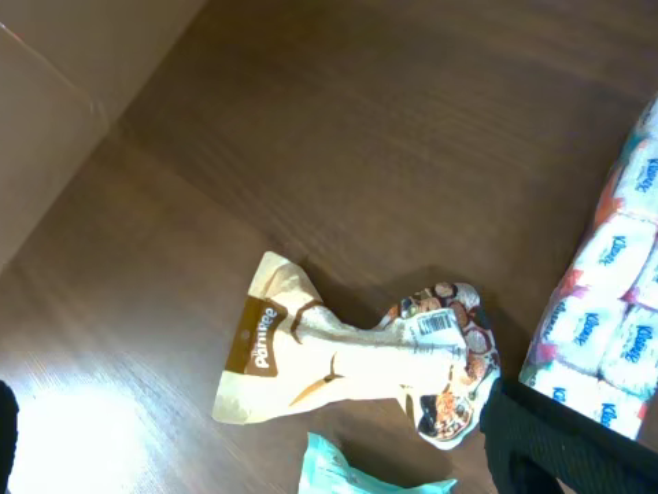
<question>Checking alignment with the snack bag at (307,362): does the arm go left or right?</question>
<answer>Looks like right.</answer>
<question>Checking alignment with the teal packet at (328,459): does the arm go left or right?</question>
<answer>Looks like right.</answer>
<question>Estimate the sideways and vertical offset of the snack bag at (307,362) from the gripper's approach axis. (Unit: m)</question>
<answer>To center the snack bag at (307,362) on the tool axis, the gripper moves 0.034 meters right and 0.169 meters down.</answer>
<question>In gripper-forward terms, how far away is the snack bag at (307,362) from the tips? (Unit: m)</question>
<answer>0.212 meters forward.</answer>
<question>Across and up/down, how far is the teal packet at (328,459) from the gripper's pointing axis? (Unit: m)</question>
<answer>Move the gripper 0.048 meters right and 0.224 meters down.</answer>
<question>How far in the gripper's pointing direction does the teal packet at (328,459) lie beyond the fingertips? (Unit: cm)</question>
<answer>Estimated 16.5 centimeters.</answer>
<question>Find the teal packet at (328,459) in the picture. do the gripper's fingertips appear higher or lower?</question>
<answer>In the picture, the gripper's fingertips appear higher than the teal packet at (328,459).</answer>
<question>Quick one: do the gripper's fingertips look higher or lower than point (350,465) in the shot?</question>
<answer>In the shot, the gripper's fingertips appear higher than point (350,465).</answer>
